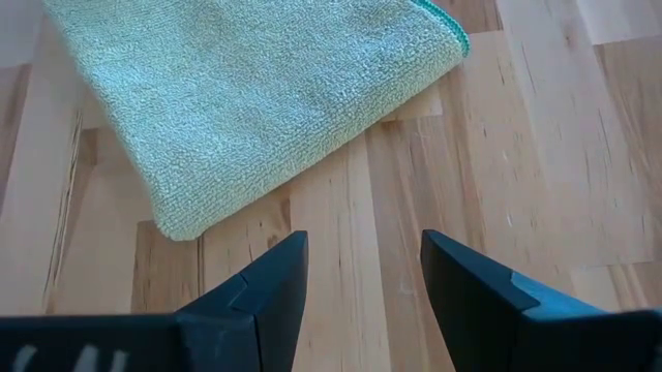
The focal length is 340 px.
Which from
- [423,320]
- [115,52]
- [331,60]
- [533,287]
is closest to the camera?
[533,287]

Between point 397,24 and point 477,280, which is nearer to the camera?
point 477,280

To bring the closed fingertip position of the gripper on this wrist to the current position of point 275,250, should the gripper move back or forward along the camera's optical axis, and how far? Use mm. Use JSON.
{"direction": "back", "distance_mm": 21}

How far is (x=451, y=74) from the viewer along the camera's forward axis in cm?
19.2

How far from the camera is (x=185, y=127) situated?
0.177 m

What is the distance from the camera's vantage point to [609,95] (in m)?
0.178

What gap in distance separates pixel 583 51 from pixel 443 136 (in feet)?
0.313

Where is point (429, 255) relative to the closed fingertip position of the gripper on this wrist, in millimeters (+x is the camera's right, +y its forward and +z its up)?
(16, -13, -1)

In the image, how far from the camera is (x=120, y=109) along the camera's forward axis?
18.4 cm

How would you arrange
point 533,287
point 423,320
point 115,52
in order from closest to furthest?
point 533,287
point 423,320
point 115,52

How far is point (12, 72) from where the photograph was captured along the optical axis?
8.96 inches

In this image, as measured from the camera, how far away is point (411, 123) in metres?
0.186

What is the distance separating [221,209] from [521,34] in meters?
0.196

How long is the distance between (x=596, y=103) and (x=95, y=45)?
0.294 m

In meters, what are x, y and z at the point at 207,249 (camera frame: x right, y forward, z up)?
(-0.069, 0.179, -0.034)

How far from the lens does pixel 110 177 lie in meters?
0.198

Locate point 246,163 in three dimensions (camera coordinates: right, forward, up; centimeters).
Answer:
(-4.5, 16.7, 1.2)

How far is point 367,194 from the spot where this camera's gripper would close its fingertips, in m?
0.070

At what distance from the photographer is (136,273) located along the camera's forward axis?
0.589 ft

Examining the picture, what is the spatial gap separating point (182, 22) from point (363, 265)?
18.3cm

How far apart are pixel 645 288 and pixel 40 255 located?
31.1cm

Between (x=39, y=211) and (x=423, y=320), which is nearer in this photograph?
(x=423, y=320)

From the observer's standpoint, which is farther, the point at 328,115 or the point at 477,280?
the point at 328,115

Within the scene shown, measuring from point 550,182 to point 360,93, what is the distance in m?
0.107

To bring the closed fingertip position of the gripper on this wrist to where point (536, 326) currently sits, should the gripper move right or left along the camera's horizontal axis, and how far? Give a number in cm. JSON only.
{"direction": "right", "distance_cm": 2.2}

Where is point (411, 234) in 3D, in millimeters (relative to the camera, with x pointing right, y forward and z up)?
(38, 170, -24)

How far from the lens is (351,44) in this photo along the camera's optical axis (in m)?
0.180
